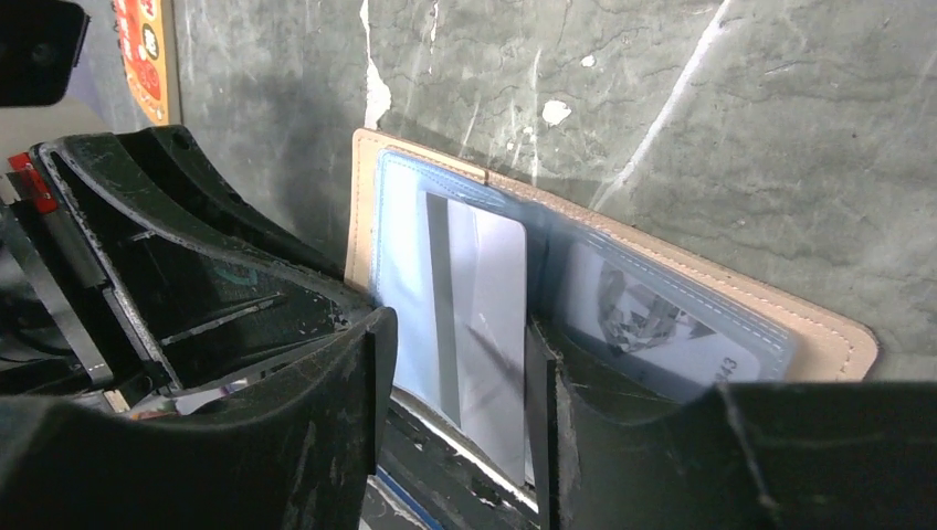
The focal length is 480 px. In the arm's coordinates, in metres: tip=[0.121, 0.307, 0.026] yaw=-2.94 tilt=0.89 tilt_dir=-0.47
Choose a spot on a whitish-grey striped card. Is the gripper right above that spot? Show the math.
Whitish-grey striped card: at (475, 298)
Spot straight below the gripper: (476, 314)
Error right in the picture ≈ -0.001 m
Error up in the picture ≈ 0.006 m
Picture right, in the arm's axes = (cos(yaw), sin(yaw)) = (cos(-2.94), sin(-2.94)) = (-0.980, -0.200)
Picture up, in the arm's axes = (-sin(yaw), cos(yaw)) = (0.200, -0.980)
Move = error right × picture right + error up × picture up = -0.001 × (-0.980, -0.200) + 0.006 × (0.200, -0.980) = (0.002, -0.006) m
Target = tip + move = (0.121, 0.307) + (0.002, -0.006) = (0.123, 0.301) m
Length of the move = √(0.002² + (-0.006)²) = 0.006 m
Lined up (within 0.02 m)? 0.006 < 0.02, so yes
